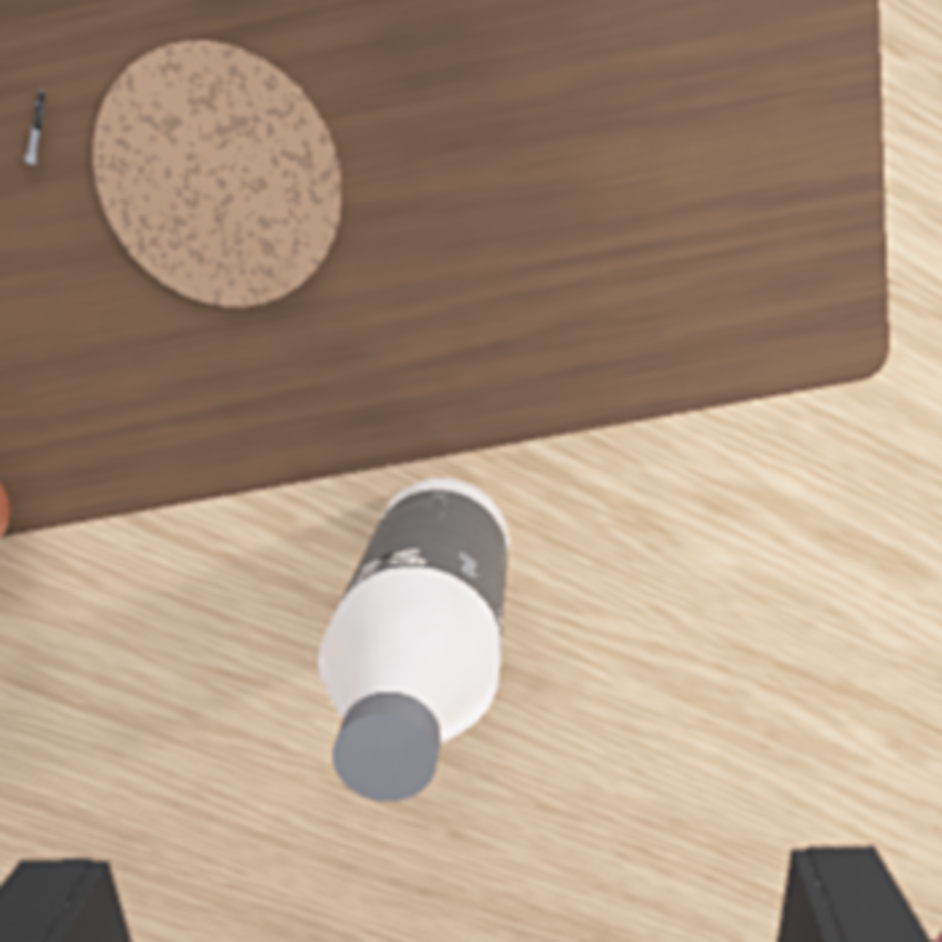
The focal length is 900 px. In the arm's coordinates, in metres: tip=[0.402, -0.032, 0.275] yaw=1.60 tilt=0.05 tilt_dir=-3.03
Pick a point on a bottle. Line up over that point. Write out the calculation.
Bottle: at (415, 638)
Where the gripper would land: (515, 397)
Gap right in the picture ≈ -0.029 m
Gap up in the picture ≈ -0.046 m
Picture right, in the arm's axes = (cos(yaw), sin(yaw)) = (cos(1.60), sin(1.60)) = (-0.029, 1.000)
Picture up, in the arm's axes = (-sin(yaw), cos(yaw)) = (-1.000, -0.029)
Move = gap right × picture right + gap up × picture up = -0.029 × (-0.029, 1.000) + (-0.046) × (-1.000, -0.029) = (0.047, -0.028) m
Target = tip + move = (0.402, -0.032) + (0.047, -0.028) = (0.449, -0.060) m
Length of the move = √(0.047² + (-0.028)²) = 0.055 m
Lined up already (within 0.02 m)? 0.055 ≥ 0.02, so no
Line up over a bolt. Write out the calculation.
Bolt: at (36, 129)
Where the gripper would land: (515, 397)
Gap right in the picture ≈ -0.180 m
Gap up in the picture ≈ 0.102 m
Picture right, in the arm's axes = (cos(yaw), sin(yaw)) = (cos(1.60), sin(1.60)) = (-0.029, 1.000)
Picture up, in the arm's axes = (-sin(yaw), cos(yaw)) = (-1.000, -0.029)
Move = gap right × picture right + gap up × picture up = -0.180 × (-0.029, 1.000) + 0.102 × (-1.000, -0.029) = (-0.097, -0.183) m
Target = tip + move = (0.402, -0.032) + (-0.097, -0.183) = (0.305, -0.215) m
Length of the move = √((-0.097)² + (-0.183)²) = 0.207 m
Lined up already (within 0.02 m)? 0.207 ≥ 0.02, so no
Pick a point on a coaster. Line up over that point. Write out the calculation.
Coaster: at (216, 172)
Where the gripper would land: (515, 397)
Gap right in the picture ≈ -0.114 m
Gap up in the picture ≈ 0.088 m
Picture right, in the arm's axes = (cos(yaw), sin(yaw)) = (cos(1.60), sin(1.60)) = (-0.029, 1.000)
Picture up, in the arm's axes = (-sin(yaw), cos(yaw)) = (-1.000, -0.029)
Move = gap right × picture right + gap up × picture up = -0.114 × (-0.029, 1.000) + 0.088 × (-1.000, -0.029) = (-0.085, -0.117) m
Target = tip + move = (0.402, -0.032) + (-0.085, -0.117) = (0.317, -0.149) m
Length of the move = √((-0.085)² + (-0.117)²) = 0.145 m
Lined up already (within 0.02 m)? 0.145 ≥ 0.02, so no
